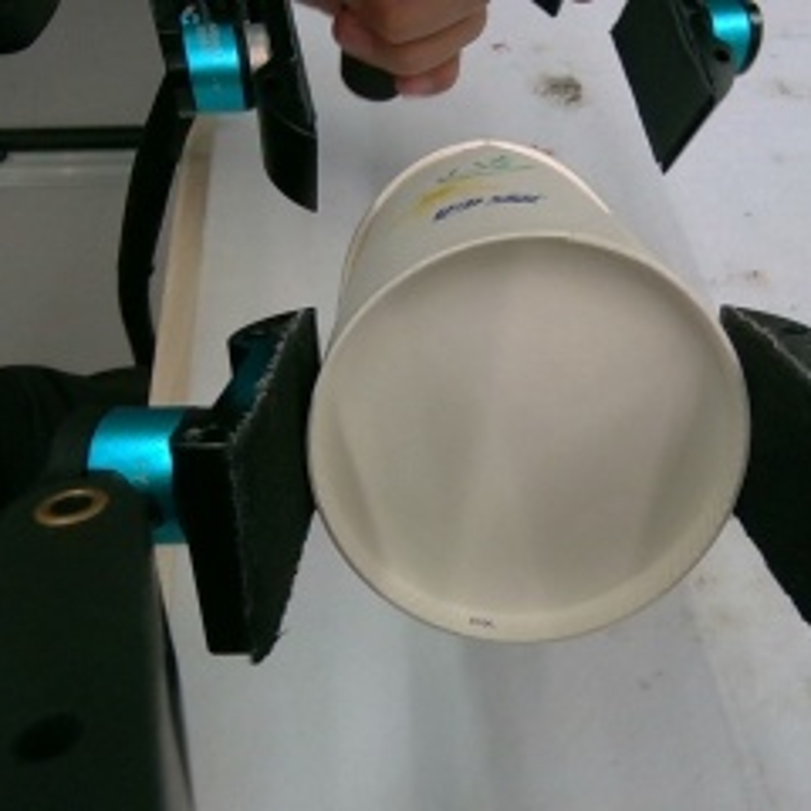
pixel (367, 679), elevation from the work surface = 0 millimetres
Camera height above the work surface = 189 millimetres
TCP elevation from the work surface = 97 millimetres
